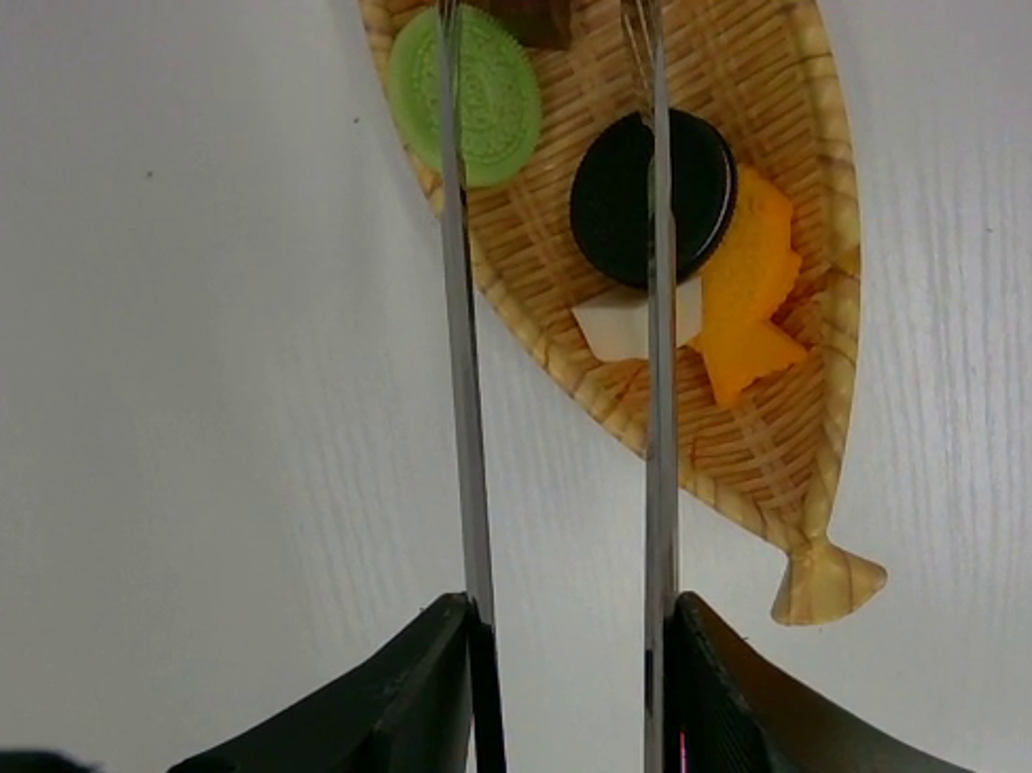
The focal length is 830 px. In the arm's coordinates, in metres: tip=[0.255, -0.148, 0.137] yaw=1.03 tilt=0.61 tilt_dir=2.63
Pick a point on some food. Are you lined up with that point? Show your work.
Food: pixel (753, 267)
Going straight down, the gripper lands at: (581, 467)
Error right in the picture ≈ 0.047 m
Error up in the picture ≈ 0.062 m
Picture right, in the arm's axes = (cos(yaw), sin(yaw)) = (cos(1.03), sin(1.03)) = (0.515, 0.857)
Picture up, in the arm's axes = (-sin(yaw), cos(yaw)) = (-0.857, 0.515)
Move = error right * picture right + error up * picture up = 0.047 * (0.515, 0.857) + 0.062 * (-0.857, 0.515) = (-0.029, 0.072) m
New position = tip + move = (0.255, -0.148) + (-0.029, 0.072) = (0.226, -0.076) m
Distance to move = sqrt((-0.029)^2 + 0.072^2) = 0.078 m
Lined up (within 0.02 m)? 0.078 >= 0.02, so no
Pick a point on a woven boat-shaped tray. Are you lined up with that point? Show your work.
Woven boat-shaped tray: pixel (753, 70)
Going straight down, the gripper lands at: (581, 467)
Error right in the picture ≈ 0.046 m
Error up in the picture ≈ 0.112 m
Picture right, in the arm's axes = (cos(yaw), sin(yaw)) = (cos(1.03), sin(1.03)) = (0.515, 0.857)
Picture up, in the arm's axes = (-sin(yaw), cos(yaw)) = (-0.857, 0.515)
Move = error right * picture right + error up * picture up = 0.046 * (0.515, 0.857) + 0.112 * (-0.857, 0.515) = (-0.072, 0.097) m
New position = tip + move = (0.255, -0.148) + (-0.072, 0.097) = (0.183, -0.051) m
Distance to move = sqrt((-0.072)^2 + 0.097^2) = 0.121 m
Lined up (within 0.02 m)? 0.121 >= 0.02, so no
